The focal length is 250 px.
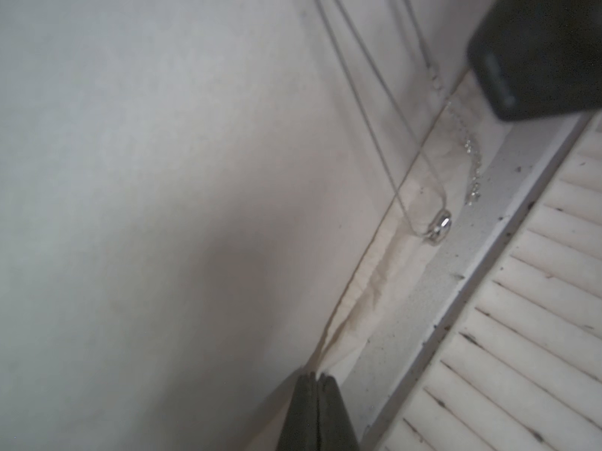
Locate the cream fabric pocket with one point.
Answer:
(376,281)

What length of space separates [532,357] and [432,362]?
5.2 centimetres

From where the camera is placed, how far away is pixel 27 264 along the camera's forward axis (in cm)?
4.2

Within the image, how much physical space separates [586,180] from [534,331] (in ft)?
0.33

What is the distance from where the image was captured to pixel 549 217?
0.16 meters

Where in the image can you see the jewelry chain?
[362, 105]

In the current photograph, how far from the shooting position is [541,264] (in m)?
0.15

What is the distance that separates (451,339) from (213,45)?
0.18m

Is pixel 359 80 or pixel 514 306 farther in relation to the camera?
pixel 514 306

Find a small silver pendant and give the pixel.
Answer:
(440,228)

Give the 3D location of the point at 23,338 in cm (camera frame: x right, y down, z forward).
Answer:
(-4.7, 1.8, 4.3)

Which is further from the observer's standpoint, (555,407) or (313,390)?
(555,407)

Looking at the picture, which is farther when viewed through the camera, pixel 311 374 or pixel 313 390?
pixel 311 374

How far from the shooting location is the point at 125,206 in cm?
4.6

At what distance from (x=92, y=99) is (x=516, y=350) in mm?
206

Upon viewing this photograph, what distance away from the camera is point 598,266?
140 mm

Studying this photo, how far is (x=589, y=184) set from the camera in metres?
0.16

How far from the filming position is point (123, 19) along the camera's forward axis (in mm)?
41

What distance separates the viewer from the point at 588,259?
143 millimetres

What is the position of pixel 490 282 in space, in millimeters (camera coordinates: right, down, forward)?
(123, 35, 159)
